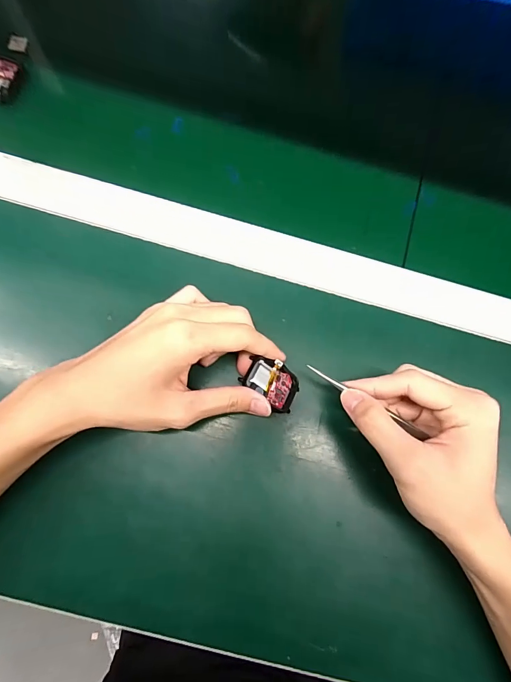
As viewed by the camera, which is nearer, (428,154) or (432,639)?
(432,639)

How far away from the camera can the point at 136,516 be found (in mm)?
272

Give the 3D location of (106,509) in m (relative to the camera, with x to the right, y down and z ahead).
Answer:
(-0.120, 0.140, 0.269)

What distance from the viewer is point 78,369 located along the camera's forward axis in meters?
0.23

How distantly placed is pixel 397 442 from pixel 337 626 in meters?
0.16

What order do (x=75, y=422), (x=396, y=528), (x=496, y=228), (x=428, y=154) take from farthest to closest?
(x=428, y=154), (x=496, y=228), (x=396, y=528), (x=75, y=422)

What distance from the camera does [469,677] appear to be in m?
0.23

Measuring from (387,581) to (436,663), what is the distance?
74mm

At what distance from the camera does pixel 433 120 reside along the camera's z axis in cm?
67.8

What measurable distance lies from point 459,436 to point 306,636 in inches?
7.56

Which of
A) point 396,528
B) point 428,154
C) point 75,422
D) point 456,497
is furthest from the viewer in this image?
point 428,154

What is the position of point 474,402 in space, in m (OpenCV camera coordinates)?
(0.137, 0.041, 0.206)

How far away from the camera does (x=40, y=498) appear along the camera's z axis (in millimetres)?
260

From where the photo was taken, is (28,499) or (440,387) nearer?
(440,387)

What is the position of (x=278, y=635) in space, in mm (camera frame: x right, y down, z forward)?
(18, 229, 237)

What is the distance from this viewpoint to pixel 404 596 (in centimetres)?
24.5

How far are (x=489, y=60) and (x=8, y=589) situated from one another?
875 millimetres

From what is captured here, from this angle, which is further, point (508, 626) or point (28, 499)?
point (28, 499)

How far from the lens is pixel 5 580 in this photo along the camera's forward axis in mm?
243

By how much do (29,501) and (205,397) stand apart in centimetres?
16.1

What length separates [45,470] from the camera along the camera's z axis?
0.26 m

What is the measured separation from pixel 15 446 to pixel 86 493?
0.08m

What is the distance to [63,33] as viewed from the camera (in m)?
0.84
